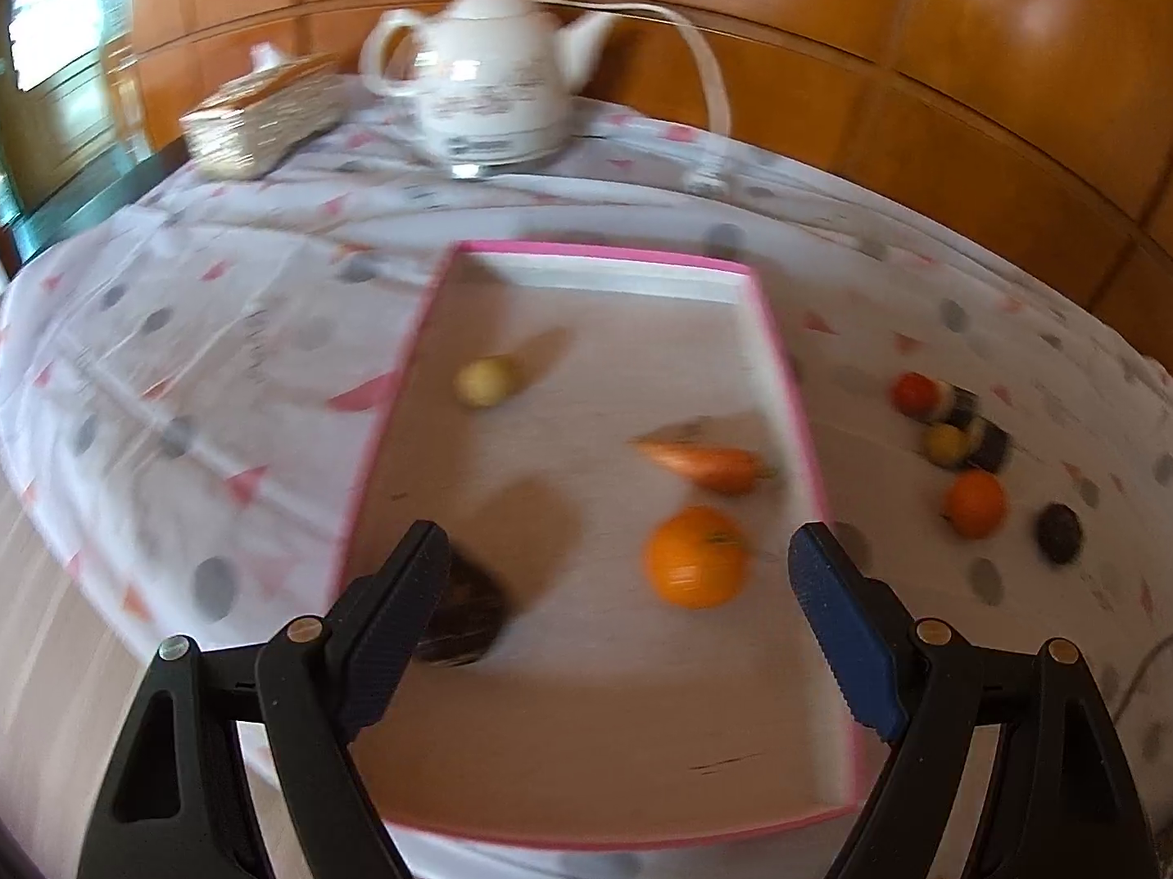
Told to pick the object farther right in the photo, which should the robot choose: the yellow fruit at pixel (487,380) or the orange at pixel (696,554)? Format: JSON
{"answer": "the orange"}

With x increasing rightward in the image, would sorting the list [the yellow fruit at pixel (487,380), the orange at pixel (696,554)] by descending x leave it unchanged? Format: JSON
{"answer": "no"}

